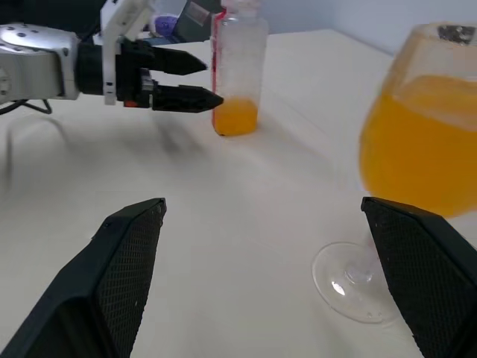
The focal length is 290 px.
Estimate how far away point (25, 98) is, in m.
0.28
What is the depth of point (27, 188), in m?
0.28
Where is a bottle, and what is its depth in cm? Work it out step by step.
Pixel: (239, 31)
Opposite edges: (212, 67), (262, 67)
Span in the image = 262 - 212 = 50 px
Real span: about 5.7 cm
Distance = focal length * real span / span in the image = 290 * 5.7 / 50 = 33.1 cm
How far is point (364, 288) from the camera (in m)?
0.22
